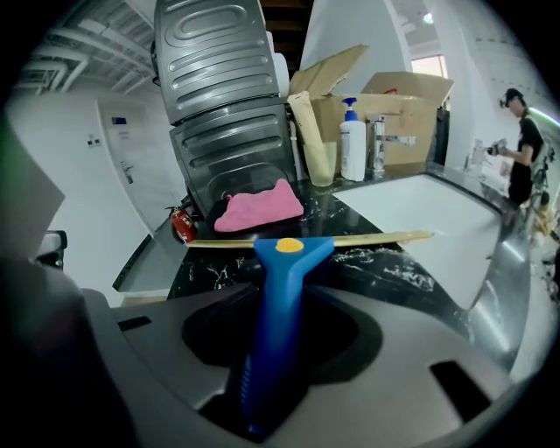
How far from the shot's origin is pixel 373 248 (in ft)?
0.42

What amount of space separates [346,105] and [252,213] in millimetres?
349

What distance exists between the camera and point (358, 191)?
0.27 meters

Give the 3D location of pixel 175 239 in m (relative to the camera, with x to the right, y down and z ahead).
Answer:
(-0.833, 0.142, 0.889)

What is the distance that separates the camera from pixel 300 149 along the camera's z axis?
56.8 cm

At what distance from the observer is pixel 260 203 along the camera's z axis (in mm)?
253

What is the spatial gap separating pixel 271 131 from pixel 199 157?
0.32 metres

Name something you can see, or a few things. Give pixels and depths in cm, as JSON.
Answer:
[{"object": "dark bench", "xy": [393, 267], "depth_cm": 10.3}, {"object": "squeegee", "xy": [286, 256], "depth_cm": 11.4}, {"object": "pink cloth", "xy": [258, 209], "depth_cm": 23.4}]

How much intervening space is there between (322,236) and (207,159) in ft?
1.84

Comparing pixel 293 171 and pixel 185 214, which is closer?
pixel 293 171

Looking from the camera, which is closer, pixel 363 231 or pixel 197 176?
pixel 363 231

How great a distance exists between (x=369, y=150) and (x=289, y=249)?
1.320 feet

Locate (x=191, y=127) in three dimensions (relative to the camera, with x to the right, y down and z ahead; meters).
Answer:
(-0.353, -0.376, 0.400)

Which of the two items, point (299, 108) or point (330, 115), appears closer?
point (299, 108)

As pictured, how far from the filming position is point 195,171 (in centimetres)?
50.1

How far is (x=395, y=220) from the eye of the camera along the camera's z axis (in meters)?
0.16

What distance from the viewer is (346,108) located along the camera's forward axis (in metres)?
0.25

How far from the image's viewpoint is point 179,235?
88.5 centimetres
